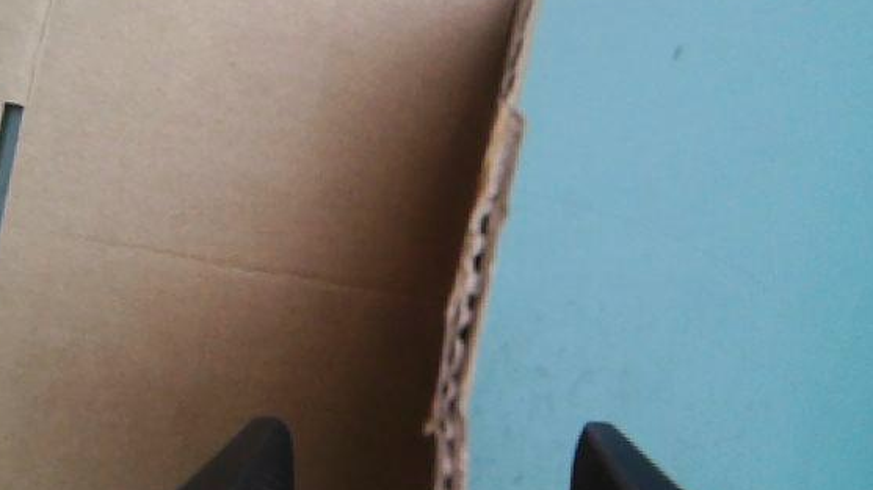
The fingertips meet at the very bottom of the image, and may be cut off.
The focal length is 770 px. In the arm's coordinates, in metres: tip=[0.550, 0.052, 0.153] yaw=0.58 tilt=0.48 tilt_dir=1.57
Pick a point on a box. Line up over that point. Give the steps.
Box: pixel (260, 132)
Going straight down, the gripper lands at: (357, 417)
Offset right in the image ≈ -0.023 m
Offset up in the image ≈ 0.065 m
Image right, in the arm's axes = (cos(yaw), sin(yaw)) = (cos(0.58), sin(0.58)) = (0.836, 0.548)
Image up, in the arm's axes = (-sin(yaw), cos(yaw)) = (-0.548, 0.836)
Move = offset right × image right + offset up × image up = -0.023 × (0.836, 0.548) + 0.065 × (-0.548, 0.836) = (-0.055, 0.042) m
New position = tip + move = (0.550, 0.052) + (-0.055, 0.042) = (0.495, 0.094) m
Distance to move = √((-0.055)² + 0.042²) = 0.069 m
Lined up before moving (within 0.02 m)? 0.069 ≥ 0.02, so no
